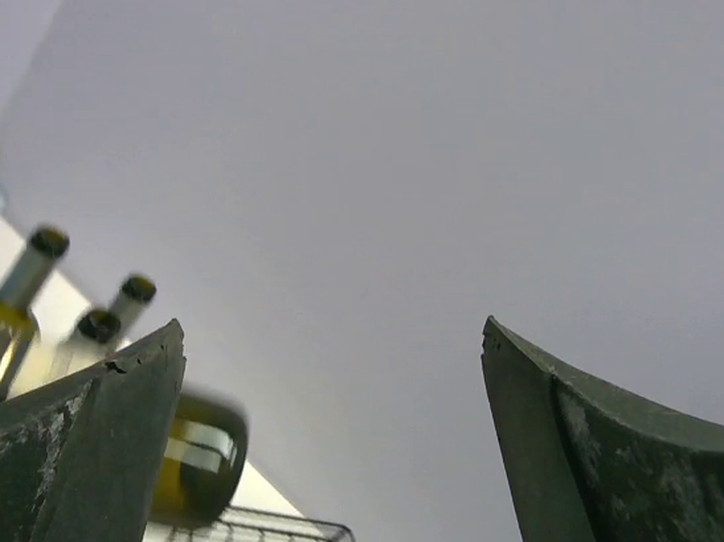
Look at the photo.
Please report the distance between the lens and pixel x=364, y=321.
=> 74.4 cm.
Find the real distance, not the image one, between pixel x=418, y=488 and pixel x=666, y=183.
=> 52.5 cm.
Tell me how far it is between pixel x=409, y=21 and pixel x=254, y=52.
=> 22.4 cm.
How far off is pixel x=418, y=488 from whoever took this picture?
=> 75.3 cm.
